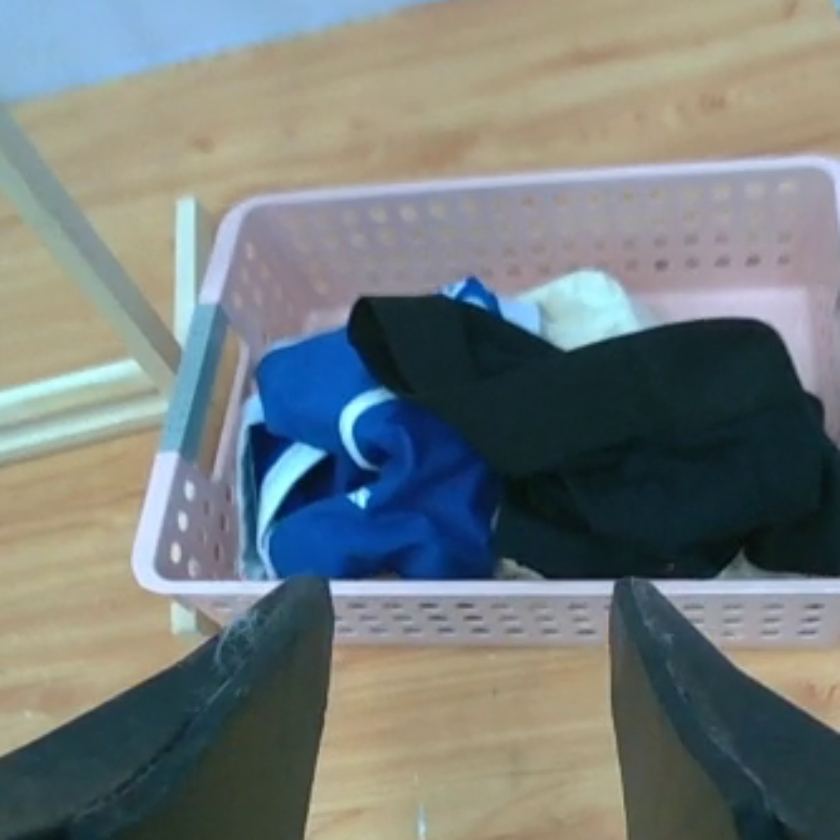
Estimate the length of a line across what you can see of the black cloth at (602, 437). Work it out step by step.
Physical size ≈ 8.6 cm
Edges: (592, 577), (610, 339)
Apparent size = √((610 − 592)² + (577 − 339)²) = 239 px
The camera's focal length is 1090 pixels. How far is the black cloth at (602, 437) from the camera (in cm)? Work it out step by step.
Distance from the camera = focal length × physical size / apparent size = 1090 × 8.6 / 239 = 39.2 cm
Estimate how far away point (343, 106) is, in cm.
67.2
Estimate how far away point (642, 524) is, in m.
0.383
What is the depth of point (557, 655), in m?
0.469
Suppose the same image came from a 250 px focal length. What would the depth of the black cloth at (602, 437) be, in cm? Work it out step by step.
Distance from the camera = focal length × physical size / apparent size = 250 × 8.6 / 239 = 9.0 cm
